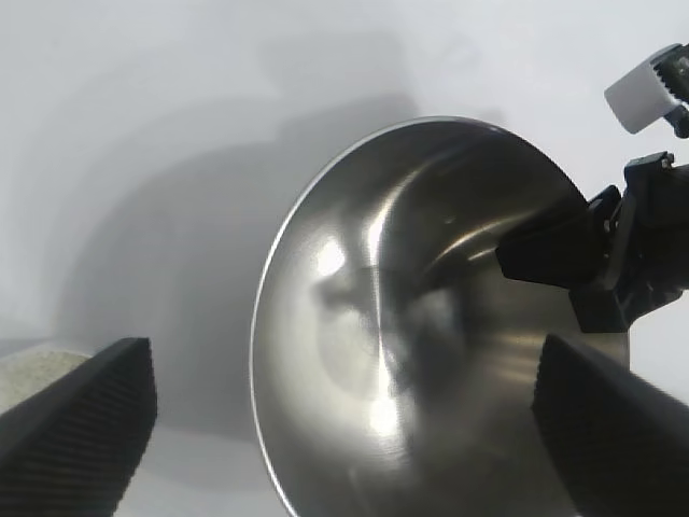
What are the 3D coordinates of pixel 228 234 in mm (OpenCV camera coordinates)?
(-72, -6, 329)

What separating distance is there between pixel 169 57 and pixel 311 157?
0.10 m

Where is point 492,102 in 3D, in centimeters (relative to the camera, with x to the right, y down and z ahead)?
(10.3, -10.3, 40.8)

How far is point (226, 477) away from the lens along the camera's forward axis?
32.0cm

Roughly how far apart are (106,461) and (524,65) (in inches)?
15.93

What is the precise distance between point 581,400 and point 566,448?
0.01 meters

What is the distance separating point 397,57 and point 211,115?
13.7cm

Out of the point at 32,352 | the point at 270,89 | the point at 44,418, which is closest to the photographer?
the point at 44,418

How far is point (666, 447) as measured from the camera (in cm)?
7.9

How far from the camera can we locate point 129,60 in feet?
1.02

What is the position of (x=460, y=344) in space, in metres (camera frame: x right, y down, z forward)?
(0.065, 0.060, 0.333)

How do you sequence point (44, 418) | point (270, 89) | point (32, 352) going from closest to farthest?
point (44, 418), point (32, 352), point (270, 89)

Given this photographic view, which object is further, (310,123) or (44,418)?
(310,123)

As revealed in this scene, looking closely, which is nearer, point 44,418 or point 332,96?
point 44,418

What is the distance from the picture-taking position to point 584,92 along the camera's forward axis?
17.17 inches

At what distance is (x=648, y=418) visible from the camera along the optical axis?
85 millimetres

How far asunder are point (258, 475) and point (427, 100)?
26.6cm

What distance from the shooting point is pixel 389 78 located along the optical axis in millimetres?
379

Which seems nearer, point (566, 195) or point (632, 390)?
point (632, 390)

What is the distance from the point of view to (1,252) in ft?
0.92

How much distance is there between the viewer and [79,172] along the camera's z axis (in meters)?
0.30

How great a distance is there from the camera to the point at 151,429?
122 millimetres

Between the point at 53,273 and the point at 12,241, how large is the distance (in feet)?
0.08
